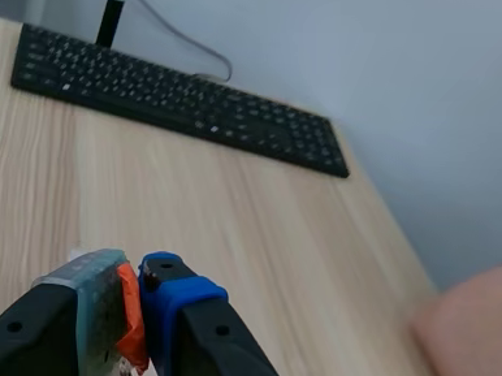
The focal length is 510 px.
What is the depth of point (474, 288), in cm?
45.0
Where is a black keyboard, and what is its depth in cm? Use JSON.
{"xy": [68, 69], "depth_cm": 54.6}
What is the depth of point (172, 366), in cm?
10.6
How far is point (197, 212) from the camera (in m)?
0.49
